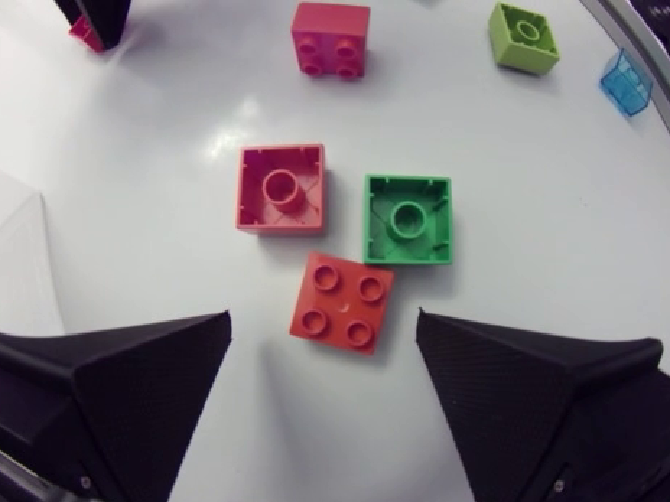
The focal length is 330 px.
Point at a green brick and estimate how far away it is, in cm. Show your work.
Pixel: (409, 201)
Edge pixels: (407, 263), (409, 176)
Span in the image = √((409 - 407)² + (263 - 176)²) = 87 px
Actual span ≈ 3.2 cm
Distance = focal length × actual span / span in the image = 330 × 3.2 / 87 = 12.1 cm
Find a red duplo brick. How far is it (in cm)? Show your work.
Pixel: (344, 293)
Edge pixels: (331, 345), (352, 261)
Span in the image = √((352 - 331)² + (345 - 261)²) = 87 px
Actual span ≈ 3.2 cm
Distance = focal length × actual span / span in the image = 330 × 3.2 / 87 = 12.1 cm
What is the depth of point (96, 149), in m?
0.151
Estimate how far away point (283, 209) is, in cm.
12.1
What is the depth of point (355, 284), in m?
0.116
